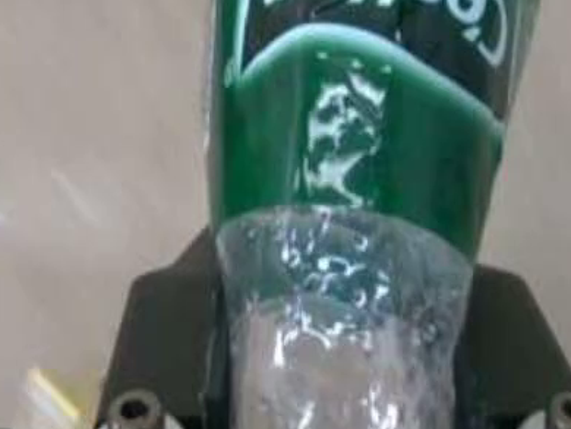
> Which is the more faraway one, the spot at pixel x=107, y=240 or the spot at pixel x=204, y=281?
The spot at pixel x=107, y=240
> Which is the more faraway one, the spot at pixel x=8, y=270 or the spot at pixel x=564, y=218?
The spot at pixel x=8, y=270
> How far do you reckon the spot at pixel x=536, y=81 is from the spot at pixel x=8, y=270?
Around 0.30 m
